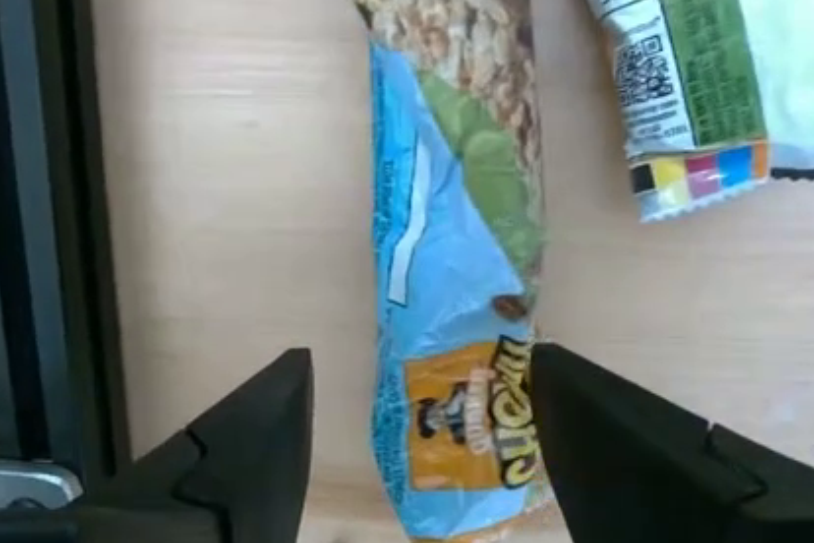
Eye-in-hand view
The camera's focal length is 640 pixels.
<question>displacement to the blue granola bar, fingertip origin, gripper axes
I need it in cm. Count right and down and forward as positive.</question>
<answer>0.6, -2.3, 0.4</answer>
